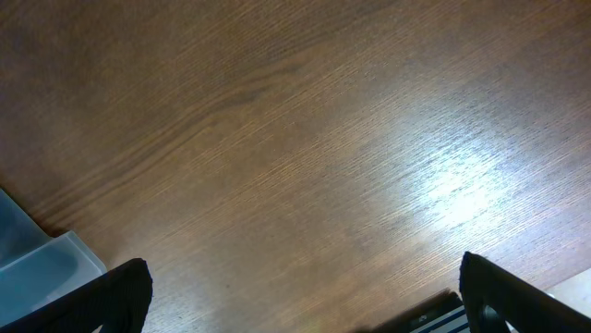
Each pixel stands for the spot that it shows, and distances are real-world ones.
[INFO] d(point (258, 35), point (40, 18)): 195 mm
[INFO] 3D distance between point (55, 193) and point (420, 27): 401 mm
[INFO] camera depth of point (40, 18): 266 mm
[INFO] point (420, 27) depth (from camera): 277 mm
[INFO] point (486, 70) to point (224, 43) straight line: 253 mm
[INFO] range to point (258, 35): 275 mm
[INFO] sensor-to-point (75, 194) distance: 311 mm
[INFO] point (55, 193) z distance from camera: 310 mm
